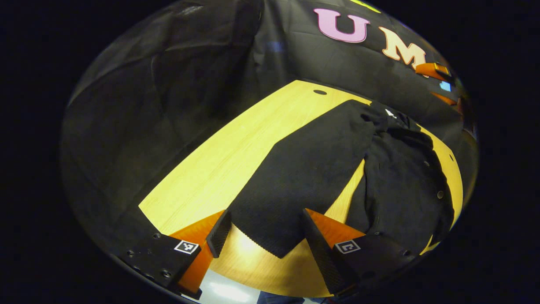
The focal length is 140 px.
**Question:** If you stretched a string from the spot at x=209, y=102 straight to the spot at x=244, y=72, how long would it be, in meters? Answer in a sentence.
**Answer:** distance from the spot at x=209, y=102 to the spot at x=244, y=72 is roughly 0.316 m

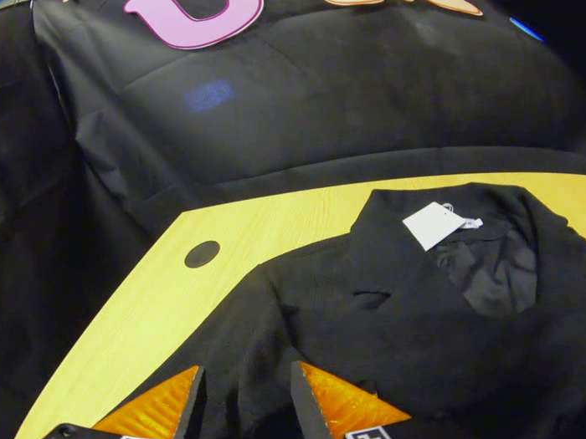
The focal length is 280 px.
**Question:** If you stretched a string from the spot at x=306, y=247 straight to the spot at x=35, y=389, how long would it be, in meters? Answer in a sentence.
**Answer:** distance from the spot at x=306, y=247 to the spot at x=35, y=389 is roughly 0.682 m

